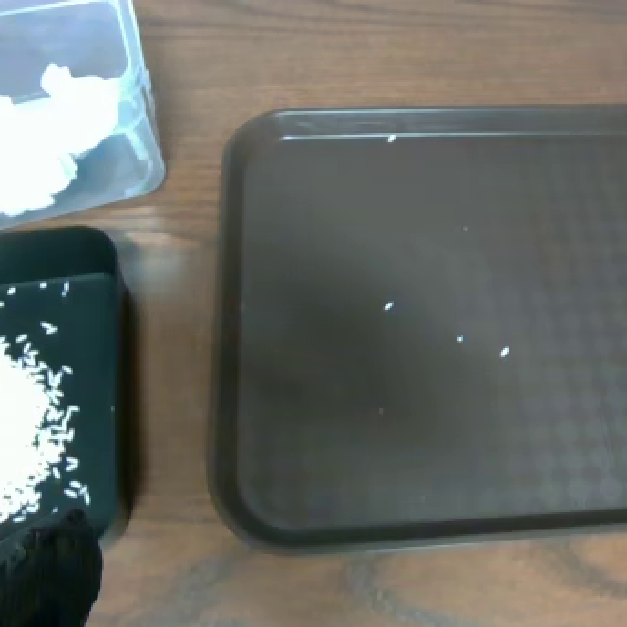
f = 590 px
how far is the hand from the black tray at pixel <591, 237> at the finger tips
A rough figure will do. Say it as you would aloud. Three hundred fifty-seven millimetres
